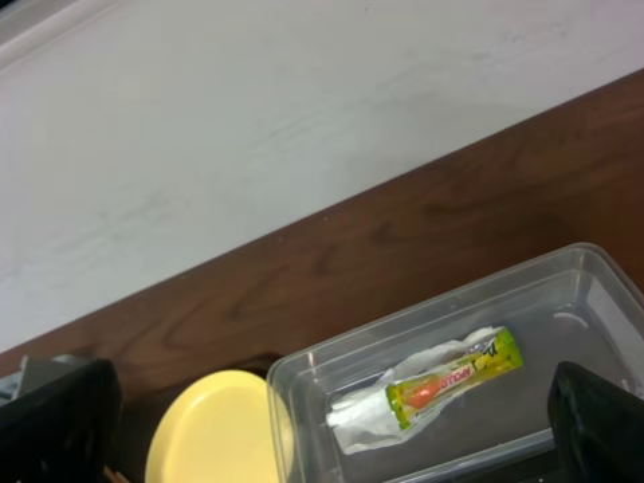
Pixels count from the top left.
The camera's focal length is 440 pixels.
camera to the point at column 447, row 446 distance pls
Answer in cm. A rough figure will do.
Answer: 41
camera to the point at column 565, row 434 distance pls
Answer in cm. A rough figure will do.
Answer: 9
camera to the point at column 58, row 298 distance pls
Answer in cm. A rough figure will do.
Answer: 68
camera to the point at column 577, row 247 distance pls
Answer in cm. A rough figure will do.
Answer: 37
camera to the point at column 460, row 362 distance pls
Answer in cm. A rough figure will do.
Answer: 43
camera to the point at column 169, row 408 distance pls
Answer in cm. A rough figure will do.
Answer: 56
